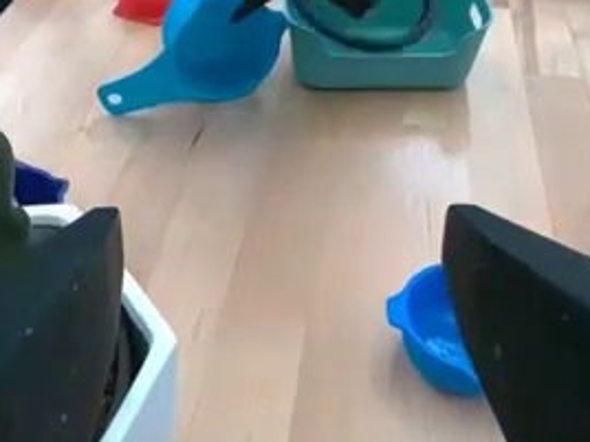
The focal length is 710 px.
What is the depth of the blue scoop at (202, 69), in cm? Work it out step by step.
True size ≈ 7.7 cm
Edge pixels: (163, 37), (237, 98)
Size in the image = √((237 - 163)² + (98 - 37)²) = 96 px
Distance = focal length · true size / size in the image = 710 · 7.7 / 96 = 56.9 cm
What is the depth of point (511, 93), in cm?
55.1
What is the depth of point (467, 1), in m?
0.60
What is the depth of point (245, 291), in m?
0.41
